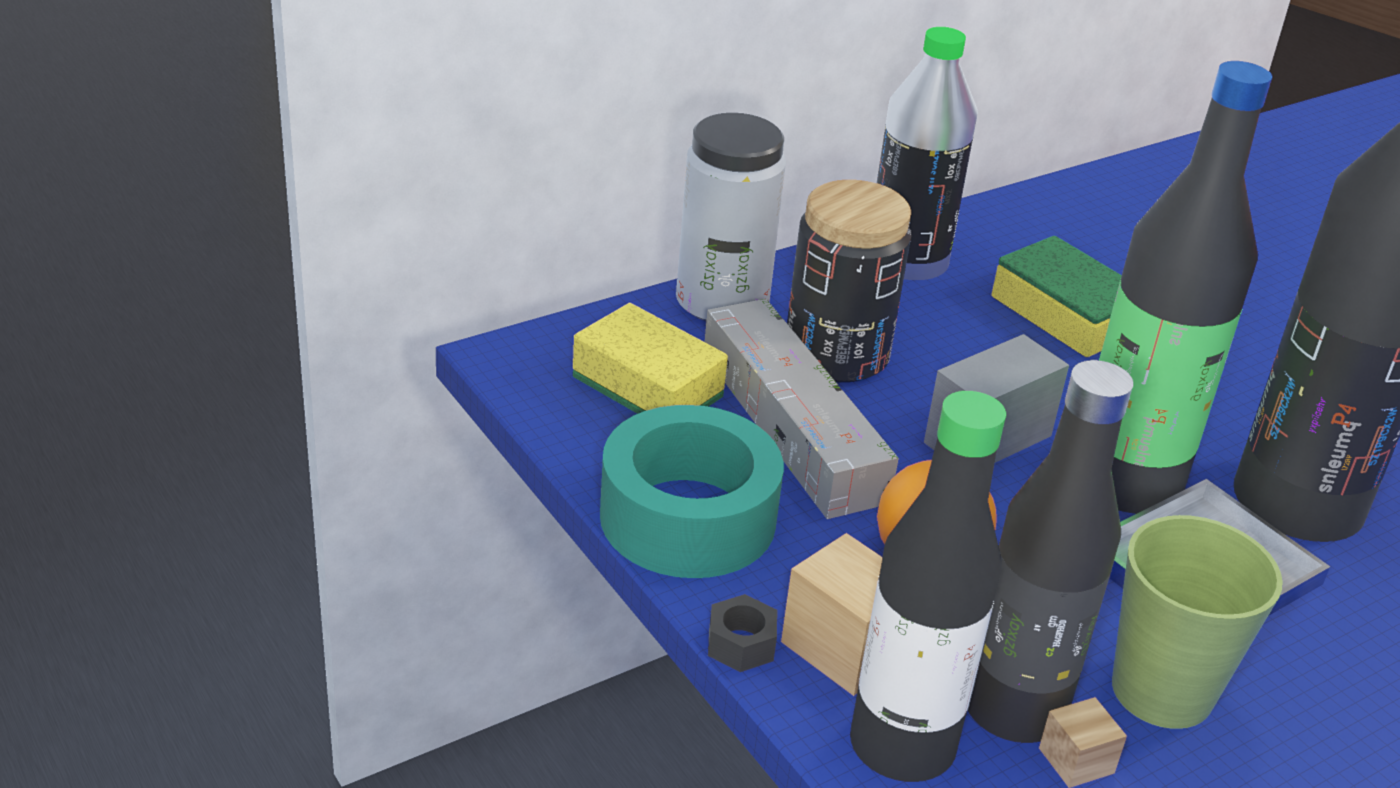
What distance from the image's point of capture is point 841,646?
0.95 meters

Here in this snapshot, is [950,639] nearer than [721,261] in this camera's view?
Yes

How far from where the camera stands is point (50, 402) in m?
2.27

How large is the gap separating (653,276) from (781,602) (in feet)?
2.16

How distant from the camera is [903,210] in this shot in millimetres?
1157

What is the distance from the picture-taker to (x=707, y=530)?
101.1cm

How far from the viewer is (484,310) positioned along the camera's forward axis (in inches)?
60.36

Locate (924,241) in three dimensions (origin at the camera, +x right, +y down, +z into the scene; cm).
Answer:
(17.4, -11.8, 130.8)

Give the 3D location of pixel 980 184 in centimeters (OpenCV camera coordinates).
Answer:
(30.3, -22.7, 182.3)

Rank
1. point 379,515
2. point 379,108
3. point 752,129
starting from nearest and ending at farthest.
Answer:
point 752,129
point 379,108
point 379,515

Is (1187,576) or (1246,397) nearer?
(1187,576)

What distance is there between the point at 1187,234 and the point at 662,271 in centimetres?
70.8

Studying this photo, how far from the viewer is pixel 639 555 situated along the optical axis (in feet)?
3.39

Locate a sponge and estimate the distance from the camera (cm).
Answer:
(647, 362), 114.8 cm

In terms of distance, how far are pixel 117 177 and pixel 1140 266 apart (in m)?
2.13

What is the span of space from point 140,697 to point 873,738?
1.20 metres

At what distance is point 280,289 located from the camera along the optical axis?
2525mm

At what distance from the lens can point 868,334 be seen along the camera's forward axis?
1181 mm

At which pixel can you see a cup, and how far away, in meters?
(1178, 640), 0.912 meters
